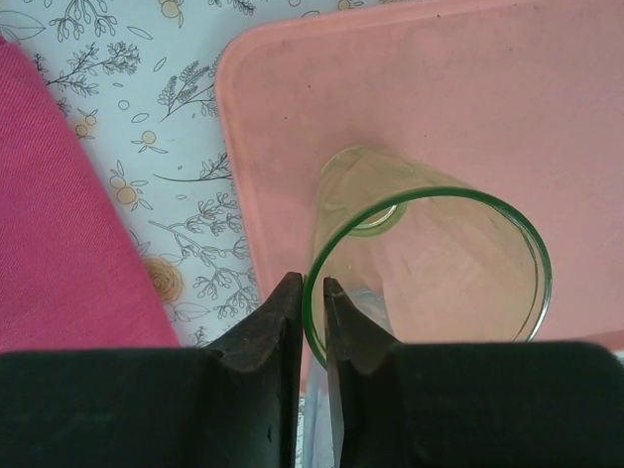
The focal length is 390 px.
Estimate the distance from the camera to the salmon tray at column 551, row 94.
Options: 141 millimetres | 242 millimetres
242 millimetres
i need the depth for the surface at column 434, row 371
Options: 18 millimetres | 33 millimetres
33 millimetres
distance camera the surface at column 508, row 140
Options: 129 millimetres | 251 millimetres | 66 millimetres
251 millimetres
Find the difference in distance from the camera, the surface at column 506, row 192 versus the surface at column 486, row 379.
Options: 446 millimetres | 233 millimetres
233 millimetres
Please report the distance between the lens and the surface at column 495, row 107.
Options: 1582 millimetres | 243 millimetres | 847 millimetres | 454 millimetres
243 millimetres
depth of the surface at column 174, row 49
Options: 221 millimetres | 436 millimetres
221 millimetres
Roughly how far is the surface at column 486, row 379 from the salmon tray at column 551, row 94 in the actual scene?
Options: 268 millimetres | 132 millimetres
268 millimetres
Is the gap between the camera and the surface at column 548, row 38 smaller than 500 millimetres?
Options: No | Yes
Yes
